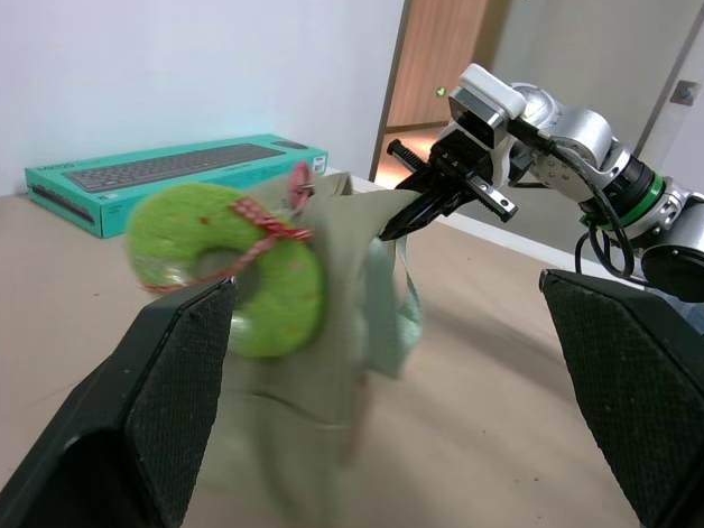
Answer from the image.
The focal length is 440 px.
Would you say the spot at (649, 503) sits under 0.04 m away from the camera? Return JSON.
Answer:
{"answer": false}
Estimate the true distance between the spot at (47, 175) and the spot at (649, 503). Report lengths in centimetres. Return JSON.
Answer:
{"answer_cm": 66.5}
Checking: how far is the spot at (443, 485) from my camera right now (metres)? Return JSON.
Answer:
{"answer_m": 0.297}
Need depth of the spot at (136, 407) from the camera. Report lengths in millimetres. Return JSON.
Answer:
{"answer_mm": 58}
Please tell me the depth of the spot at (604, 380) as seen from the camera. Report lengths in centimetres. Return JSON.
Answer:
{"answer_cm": 7.7}
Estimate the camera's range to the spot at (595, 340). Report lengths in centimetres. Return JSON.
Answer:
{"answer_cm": 8.0}
